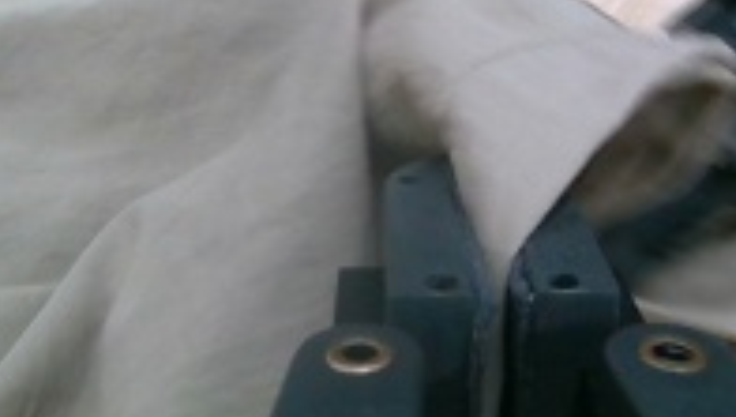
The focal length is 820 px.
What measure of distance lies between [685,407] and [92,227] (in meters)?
0.14

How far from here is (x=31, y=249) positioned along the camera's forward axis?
0.565 ft

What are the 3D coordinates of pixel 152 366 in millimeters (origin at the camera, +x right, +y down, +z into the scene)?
(-40, 29, 153)

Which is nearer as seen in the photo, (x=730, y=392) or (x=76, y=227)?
(x=730, y=392)

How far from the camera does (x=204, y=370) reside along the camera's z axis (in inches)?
6.01

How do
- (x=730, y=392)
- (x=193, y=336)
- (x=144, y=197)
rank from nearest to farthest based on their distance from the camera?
(x=730, y=392) < (x=193, y=336) < (x=144, y=197)

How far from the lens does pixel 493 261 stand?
0.09 m

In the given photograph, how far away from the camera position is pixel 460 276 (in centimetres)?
8.3

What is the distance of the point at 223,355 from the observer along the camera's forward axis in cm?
15.6

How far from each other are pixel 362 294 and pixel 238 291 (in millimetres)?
79

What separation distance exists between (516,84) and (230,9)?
113mm

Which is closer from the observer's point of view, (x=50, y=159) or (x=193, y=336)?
(x=193, y=336)

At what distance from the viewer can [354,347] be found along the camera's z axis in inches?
2.94

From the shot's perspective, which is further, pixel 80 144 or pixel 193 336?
pixel 80 144

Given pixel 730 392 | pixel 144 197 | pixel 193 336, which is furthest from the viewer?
pixel 144 197

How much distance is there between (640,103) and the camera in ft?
0.41

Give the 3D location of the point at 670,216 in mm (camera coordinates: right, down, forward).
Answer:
(68, 2, 181)

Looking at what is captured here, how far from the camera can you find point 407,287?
82mm

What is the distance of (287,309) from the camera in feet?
0.55

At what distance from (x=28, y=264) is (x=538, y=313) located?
126 millimetres

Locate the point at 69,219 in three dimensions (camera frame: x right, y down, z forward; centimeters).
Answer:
(-6.5, 0.2, 17.9)

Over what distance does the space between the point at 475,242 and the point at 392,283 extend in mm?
15

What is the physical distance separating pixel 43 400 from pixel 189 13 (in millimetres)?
109
